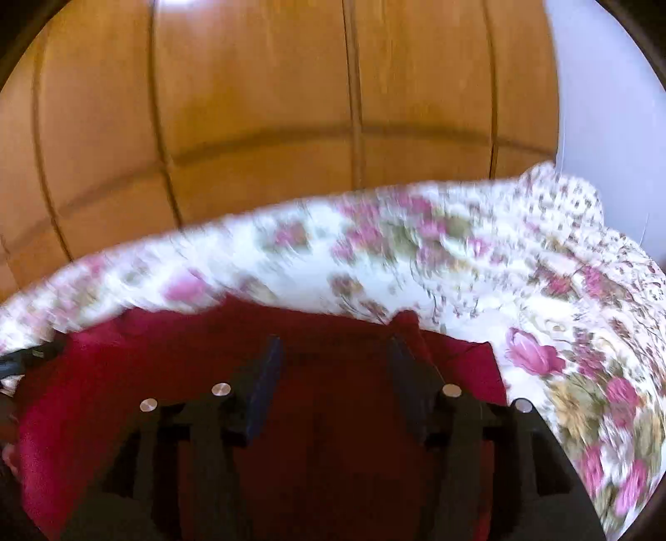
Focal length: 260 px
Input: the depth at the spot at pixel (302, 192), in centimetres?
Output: Approximately 49.7 centimetres.
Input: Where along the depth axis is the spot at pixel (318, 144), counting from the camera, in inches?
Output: Approximately 17.7 inches.
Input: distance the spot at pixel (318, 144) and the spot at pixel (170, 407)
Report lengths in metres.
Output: Approximately 0.491 metres.
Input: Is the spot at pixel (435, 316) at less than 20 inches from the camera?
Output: Yes.
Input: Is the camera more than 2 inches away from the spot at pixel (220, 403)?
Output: Yes.
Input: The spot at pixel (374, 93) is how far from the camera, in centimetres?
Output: Approximately 40.5 centimetres.
